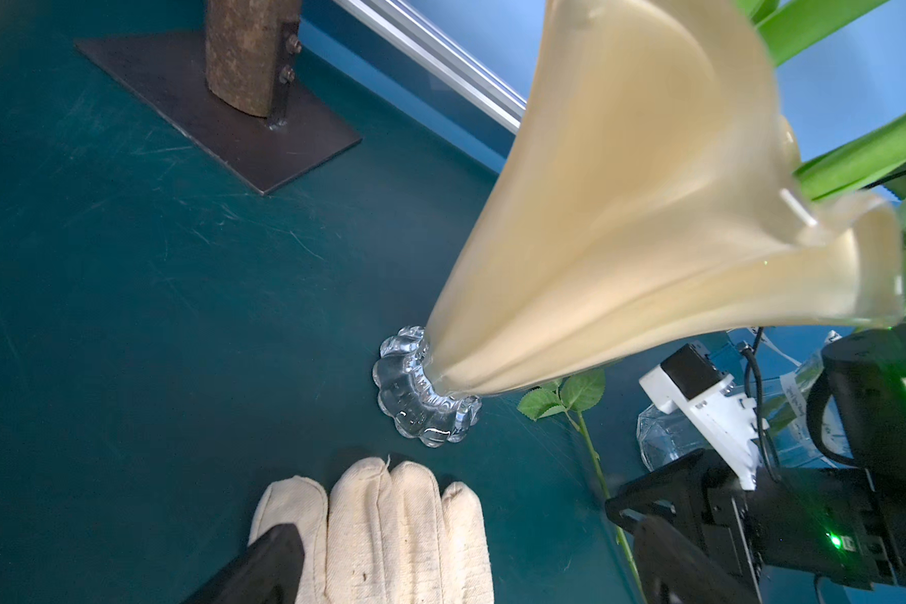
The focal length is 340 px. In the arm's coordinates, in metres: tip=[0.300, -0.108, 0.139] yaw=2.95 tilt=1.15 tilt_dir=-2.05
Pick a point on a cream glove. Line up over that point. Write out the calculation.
Cream glove: at (389, 530)
Spot straight below the gripper: (346, 546)
Error right in the picture ≈ 0.021 m
Error up in the picture ≈ 0.008 m
Picture right, in the arm's axes = (cos(yaw), sin(yaw)) = (cos(2.95), sin(2.95)) = (-0.982, 0.190)
Picture up, in the arm's axes = (-sin(yaw), cos(yaw)) = (-0.190, -0.982)
Move = error right * picture right + error up * picture up = 0.021 * (-0.982, 0.190) + 0.008 * (-0.190, -0.982) = (-0.022, -0.004) m
New position = tip + move = (0.300, -0.108) + (-0.022, -0.004) = (0.278, -0.112) m
Length of the move = sqrt((-0.022)^2 + (-0.004)^2) = 0.022 m
Lined up before the move (within 0.02 m)? 0.022 >= 0.02, so no
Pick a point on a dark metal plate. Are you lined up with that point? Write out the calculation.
Dark metal plate: at (215, 105)
Spot straight below the gripper: (346, 546)
Error right in the picture ≈ -0.152 m
Error up in the picture ≈ 0.265 m
Picture right, in the arm's axes = (cos(yaw), sin(yaw)) = (cos(2.95), sin(2.95)) = (-0.982, 0.190)
Picture up, in the arm's axes = (-sin(yaw), cos(yaw)) = (-0.190, -0.982)
Move = error right * picture right + error up * picture up = -0.152 * (-0.982, 0.190) + 0.265 * (-0.190, -0.982) = (0.099, -0.289) m
New position = tip + move = (0.300, -0.108) + (0.099, -0.289) = (0.399, -0.397) m
Length of the move = sqrt(0.099^2 + (-0.289)^2) = 0.305 m
Lined up (within 0.02 m)? 0.305 >= 0.02, so no
